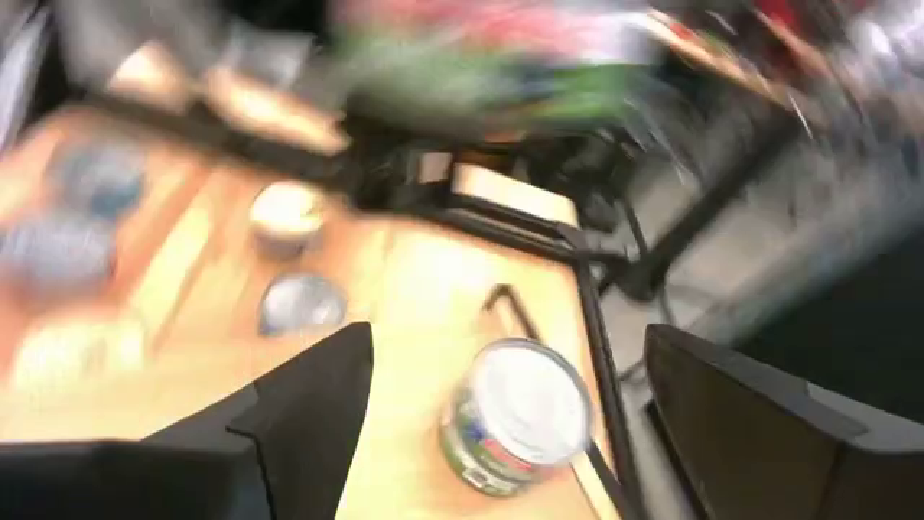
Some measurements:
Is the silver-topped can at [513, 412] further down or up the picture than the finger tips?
down
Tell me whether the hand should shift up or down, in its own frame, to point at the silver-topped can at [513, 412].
down
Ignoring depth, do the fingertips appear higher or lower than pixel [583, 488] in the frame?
higher
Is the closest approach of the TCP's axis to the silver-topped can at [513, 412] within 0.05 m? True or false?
false
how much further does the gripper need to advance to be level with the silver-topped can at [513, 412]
around 12.8 cm
